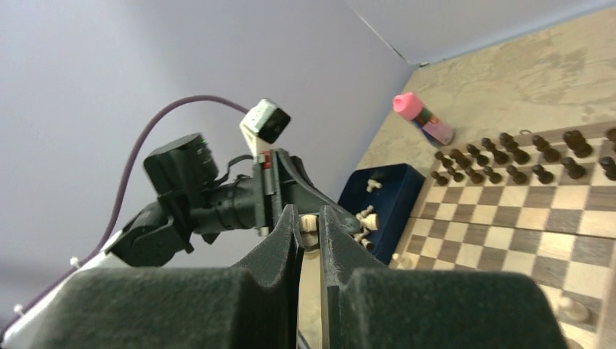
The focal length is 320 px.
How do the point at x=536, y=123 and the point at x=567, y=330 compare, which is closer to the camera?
The point at x=567, y=330.
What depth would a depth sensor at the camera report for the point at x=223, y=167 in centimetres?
Around 73.1 cm.
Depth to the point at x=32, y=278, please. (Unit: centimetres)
Around 61.7 cm.
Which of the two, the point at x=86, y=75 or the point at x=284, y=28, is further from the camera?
The point at x=284, y=28.
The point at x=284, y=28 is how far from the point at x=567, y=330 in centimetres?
Around 75.5 cm.
